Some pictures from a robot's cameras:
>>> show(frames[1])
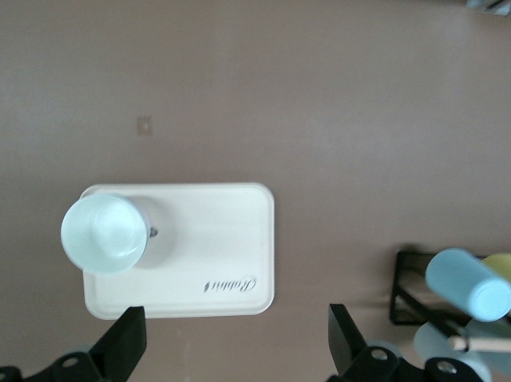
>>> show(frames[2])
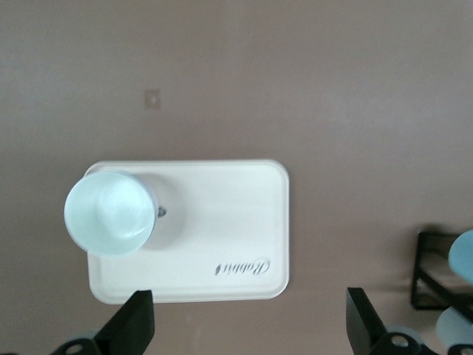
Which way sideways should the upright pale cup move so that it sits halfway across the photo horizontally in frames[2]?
right
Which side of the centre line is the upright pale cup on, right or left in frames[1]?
left
